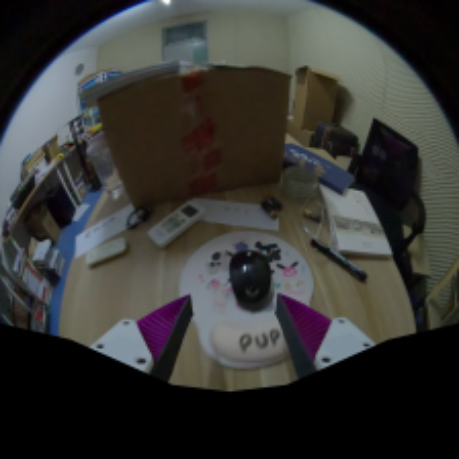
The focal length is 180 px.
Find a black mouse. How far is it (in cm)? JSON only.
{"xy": [248, 269], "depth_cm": 26.4}
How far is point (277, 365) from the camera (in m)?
0.195
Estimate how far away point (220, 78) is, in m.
0.255
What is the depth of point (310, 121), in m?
1.628
